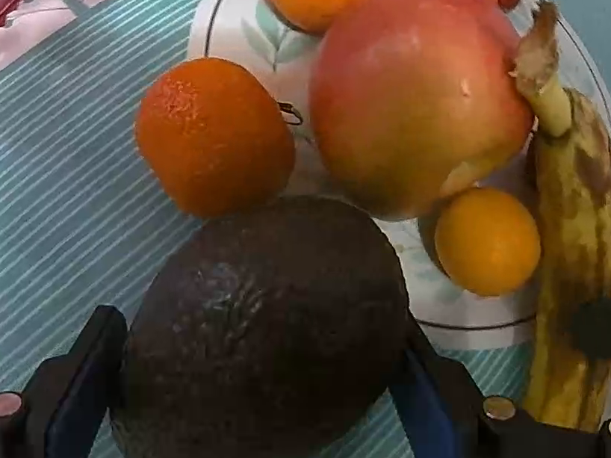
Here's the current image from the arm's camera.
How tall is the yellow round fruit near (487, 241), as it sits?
about 0.03 m
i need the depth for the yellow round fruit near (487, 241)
about 0.12 m
